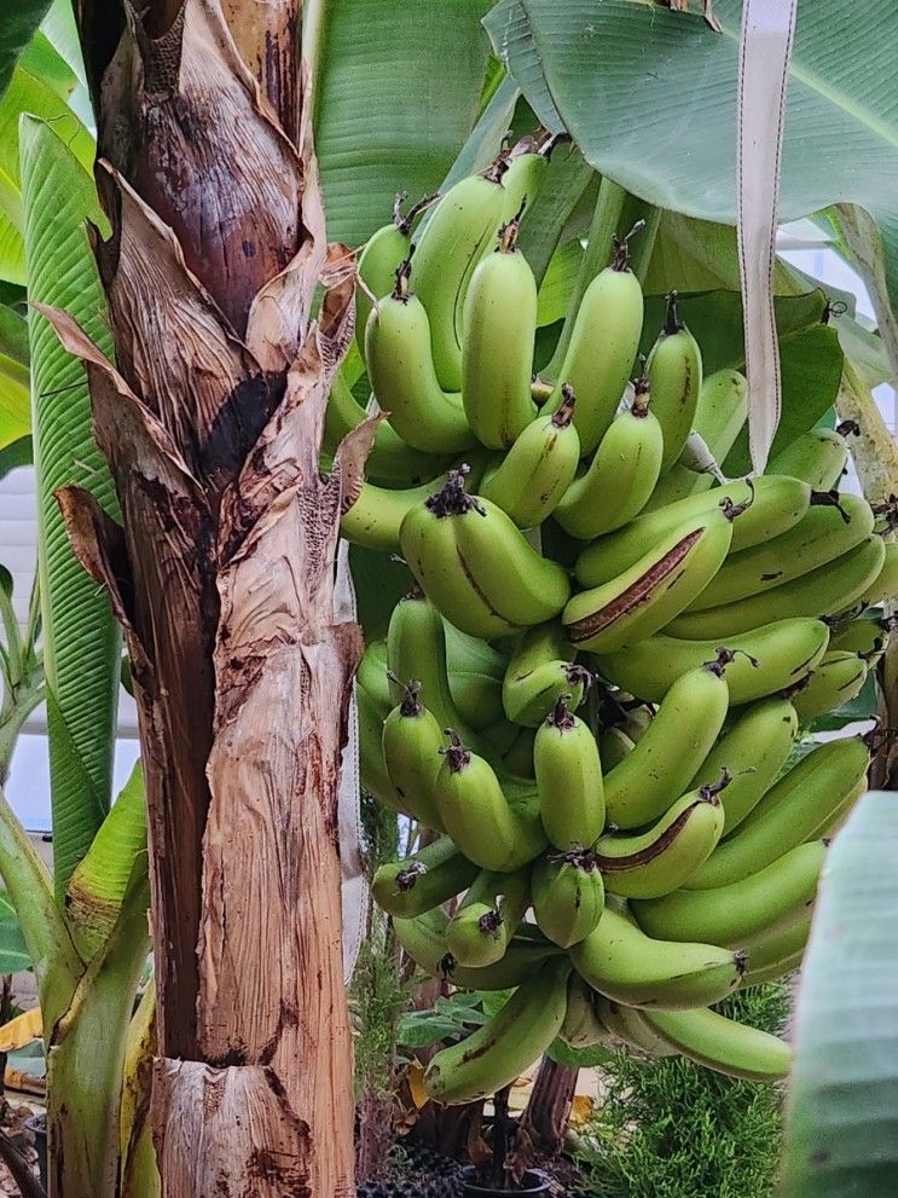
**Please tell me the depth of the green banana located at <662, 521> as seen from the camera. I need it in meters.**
The depth is 1.047 meters.

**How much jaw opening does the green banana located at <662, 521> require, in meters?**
0.041 meters, roughly.

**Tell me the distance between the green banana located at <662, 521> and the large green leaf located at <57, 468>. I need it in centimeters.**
Around 43.9 centimeters.

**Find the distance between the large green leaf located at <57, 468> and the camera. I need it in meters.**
It's about 1.195 meters away.

